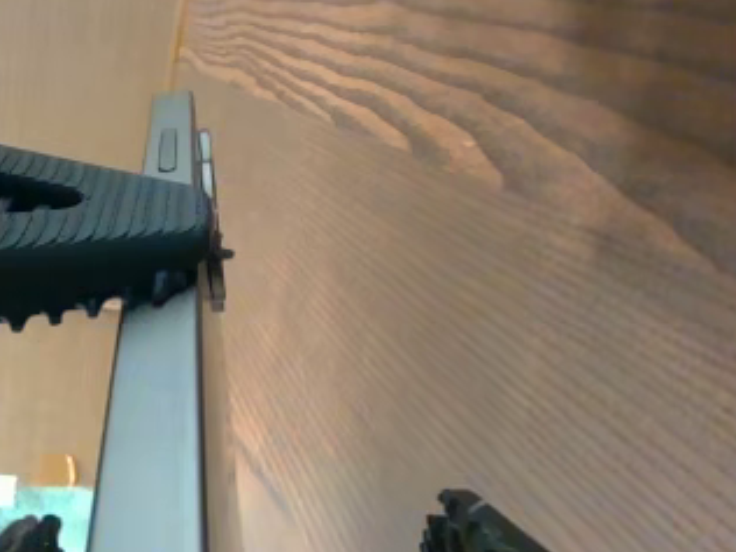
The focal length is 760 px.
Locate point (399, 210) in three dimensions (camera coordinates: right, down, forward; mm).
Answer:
(10, -25, 295)

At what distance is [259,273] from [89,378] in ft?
1.286

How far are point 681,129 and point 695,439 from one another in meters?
0.069

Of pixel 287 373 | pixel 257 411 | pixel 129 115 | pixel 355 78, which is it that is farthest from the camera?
pixel 129 115

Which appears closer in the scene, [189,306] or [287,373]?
[189,306]

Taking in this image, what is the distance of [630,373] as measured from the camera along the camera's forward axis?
0.634ft

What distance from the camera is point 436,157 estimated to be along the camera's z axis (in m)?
0.275

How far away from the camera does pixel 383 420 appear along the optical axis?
0.950 ft

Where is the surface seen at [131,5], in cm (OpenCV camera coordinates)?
(-20.5, -23.5, 63.4)

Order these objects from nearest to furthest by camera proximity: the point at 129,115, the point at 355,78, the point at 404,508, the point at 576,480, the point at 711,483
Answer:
the point at 711,483, the point at 576,480, the point at 404,508, the point at 355,78, the point at 129,115

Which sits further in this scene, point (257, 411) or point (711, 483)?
point (257, 411)

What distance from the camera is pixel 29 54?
0.609 metres

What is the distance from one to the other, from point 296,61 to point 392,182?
138mm

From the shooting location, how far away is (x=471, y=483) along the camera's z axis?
240 mm

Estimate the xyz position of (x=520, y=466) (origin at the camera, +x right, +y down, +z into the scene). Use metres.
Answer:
(0.041, 0.054, 0.222)

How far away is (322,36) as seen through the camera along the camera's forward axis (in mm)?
375

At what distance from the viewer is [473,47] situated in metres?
0.262

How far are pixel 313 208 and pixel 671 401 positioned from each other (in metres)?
0.215

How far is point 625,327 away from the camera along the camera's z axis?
0.196 meters

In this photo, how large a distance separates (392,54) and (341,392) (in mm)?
139

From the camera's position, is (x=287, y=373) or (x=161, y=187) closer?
(x=161, y=187)

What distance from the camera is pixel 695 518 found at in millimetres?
174

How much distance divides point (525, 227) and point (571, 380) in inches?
1.86
